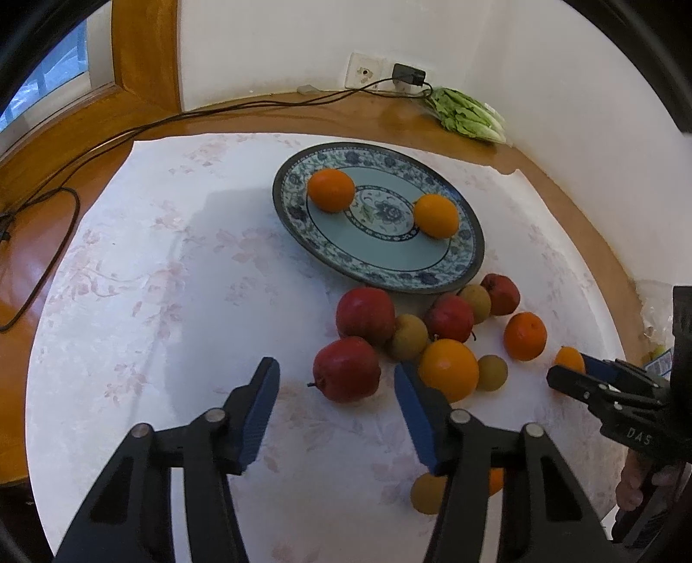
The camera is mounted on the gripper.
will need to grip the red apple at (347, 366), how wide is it About 3.1 centimetres
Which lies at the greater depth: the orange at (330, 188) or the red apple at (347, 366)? The orange
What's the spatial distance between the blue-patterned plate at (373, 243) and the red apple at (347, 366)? About 10.1 centimetres
